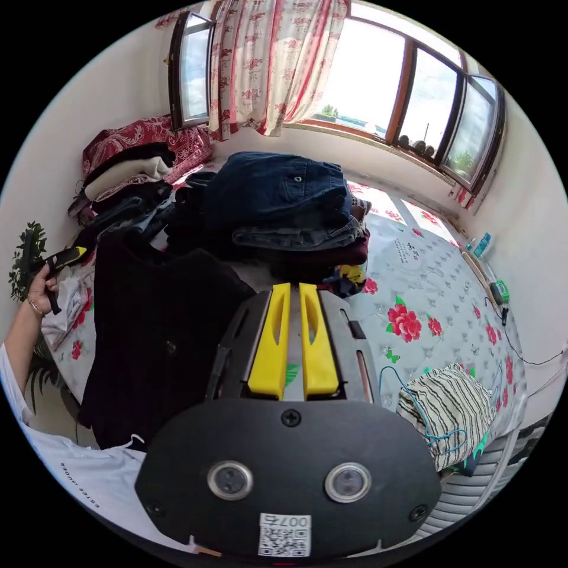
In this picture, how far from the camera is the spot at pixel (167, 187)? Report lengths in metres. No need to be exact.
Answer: 0.59m
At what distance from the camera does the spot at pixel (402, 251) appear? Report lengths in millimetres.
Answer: 738mm
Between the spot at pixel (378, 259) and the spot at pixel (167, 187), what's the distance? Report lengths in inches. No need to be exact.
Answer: 41in
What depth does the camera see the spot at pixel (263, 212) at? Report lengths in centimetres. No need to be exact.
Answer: 36cm
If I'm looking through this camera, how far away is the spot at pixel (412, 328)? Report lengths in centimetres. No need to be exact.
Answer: 49cm
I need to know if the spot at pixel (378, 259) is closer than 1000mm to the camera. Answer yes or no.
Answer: yes
